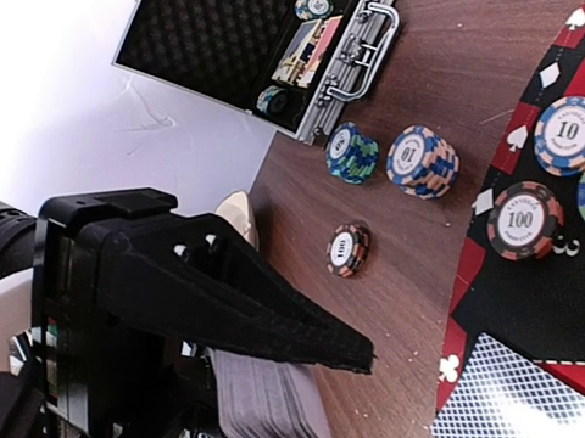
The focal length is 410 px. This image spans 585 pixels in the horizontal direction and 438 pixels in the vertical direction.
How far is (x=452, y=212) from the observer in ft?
0.776

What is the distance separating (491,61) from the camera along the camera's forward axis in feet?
0.782

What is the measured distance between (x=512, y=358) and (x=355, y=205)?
190 mm

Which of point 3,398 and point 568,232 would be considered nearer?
point 3,398

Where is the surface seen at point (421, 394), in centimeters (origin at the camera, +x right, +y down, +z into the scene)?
(7.3, 10.0, 21.3)

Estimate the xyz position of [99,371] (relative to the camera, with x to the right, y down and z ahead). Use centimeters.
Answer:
(-5.9, 4.5, 11.0)

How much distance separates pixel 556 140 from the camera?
173 millimetres

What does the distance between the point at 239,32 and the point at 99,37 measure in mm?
195

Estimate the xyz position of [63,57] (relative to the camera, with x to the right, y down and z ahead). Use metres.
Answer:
(-0.313, -0.222, 0.480)

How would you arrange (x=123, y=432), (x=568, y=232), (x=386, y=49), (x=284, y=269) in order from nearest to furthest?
(x=123, y=432)
(x=568, y=232)
(x=386, y=49)
(x=284, y=269)

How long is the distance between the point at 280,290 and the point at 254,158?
508 mm

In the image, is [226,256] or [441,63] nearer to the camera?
[226,256]

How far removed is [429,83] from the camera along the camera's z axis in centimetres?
29.1

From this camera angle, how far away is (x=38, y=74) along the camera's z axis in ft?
1.557

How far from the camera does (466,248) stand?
21.6 cm

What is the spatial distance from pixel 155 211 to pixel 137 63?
44.0 centimetres

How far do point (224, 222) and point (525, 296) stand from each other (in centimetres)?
14.2

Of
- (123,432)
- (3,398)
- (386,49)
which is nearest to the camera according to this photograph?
(3,398)

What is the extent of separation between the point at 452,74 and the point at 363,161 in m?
0.097

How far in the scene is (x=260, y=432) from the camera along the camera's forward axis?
7.9 cm

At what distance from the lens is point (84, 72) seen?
0.500m

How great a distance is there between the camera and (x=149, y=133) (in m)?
0.567

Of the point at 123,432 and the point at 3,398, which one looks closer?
the point at 3,398
